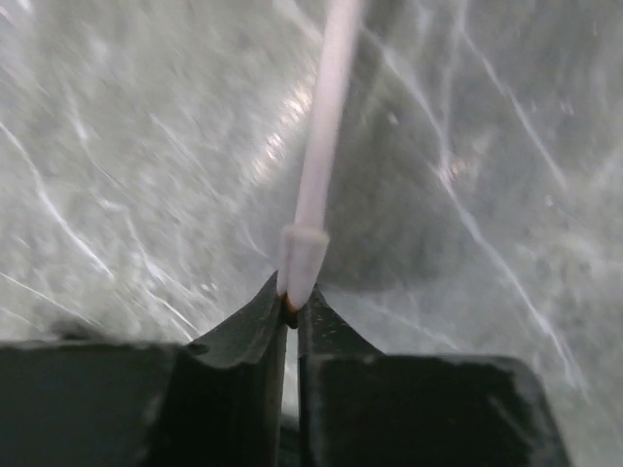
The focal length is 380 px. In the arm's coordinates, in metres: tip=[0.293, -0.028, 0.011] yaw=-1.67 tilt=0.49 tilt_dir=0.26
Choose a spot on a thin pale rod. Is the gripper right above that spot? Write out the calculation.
Thin pale rod: pixel (321, 127)
Spot straight below the gripper: (297, 276)
Offset right in the image ≈ 0.009 m
Offset up in the image ≈ 0.058 m
Image right, in the arm's axes = (cos(yaw), sin(yaw)) = (cos(-1.67), sin(-1.67)) = (-0.099, -0.995)
Image up, in the arm's axes = (-sin(yaw), cos(yaw)) = (0.995, -0.099)
Move = offset right * image right + offset up * image up = 0.009 * (-0.099, -0.995) + 0.058 * (0.995, -0.099) = (0.057, -0.015) m
Target = tip + move = (0.293, -0.028) + (0.057, -0.015) = (0.350, -0.043) m
Distance to move = sqrt(0.057^2 + (-0.015)^2) = 0.059 m
Lined up (within 0.02 m)? 0.059 >= 0.02, so no
